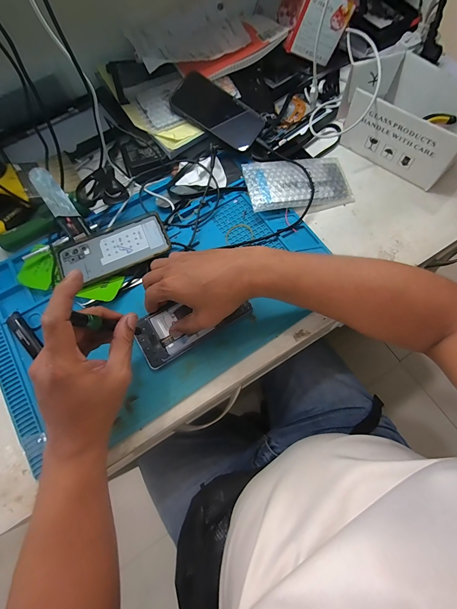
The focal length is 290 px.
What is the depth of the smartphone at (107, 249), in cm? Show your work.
Edge pixels: (61, 271), (166, 233)
True size across the view ≈ 16.6 cm
Size in the image = √((166 - 61)² + (271 - 233)²) = 112 px
Depth = focal length × true size / size in the image = 290 × 16.6 / 112 = 43.0 cm
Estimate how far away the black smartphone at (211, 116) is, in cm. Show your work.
Edge pixels: (177, 87), (256, 138)
True size across the view ≈ 15.6 cm
Size in the image = √((256 - 177)² + (138 - 87)²) = 94 px
Depth = focal length × true size / size in the image = 290 × 15.6 / 94 = 48.1 cm
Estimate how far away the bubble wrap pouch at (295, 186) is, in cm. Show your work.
Edge pixels: (247, 189), (347, 182)
True size across the view ≈ 16.2 cm
Size in the image = √((347 - 247)² + (189 - 182)²) = 100 px
Depth = focal length × true size / size in the image = 290 × 16.2 / 100 = 47.0 cm
